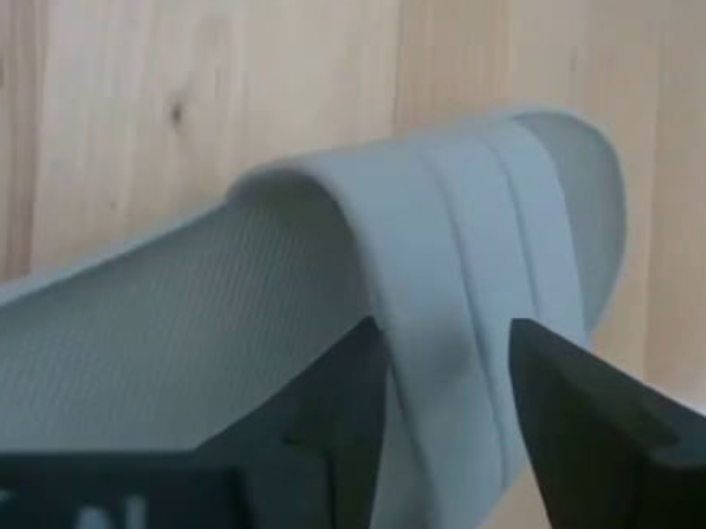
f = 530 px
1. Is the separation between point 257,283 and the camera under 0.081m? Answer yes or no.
no
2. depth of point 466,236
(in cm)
I'd estimate 12cm.
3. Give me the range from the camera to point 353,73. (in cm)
16cm from the camera.
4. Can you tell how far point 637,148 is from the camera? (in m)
0.22m.
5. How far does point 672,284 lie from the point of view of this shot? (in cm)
I'd say 23cm.
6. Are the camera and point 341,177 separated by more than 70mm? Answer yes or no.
yes
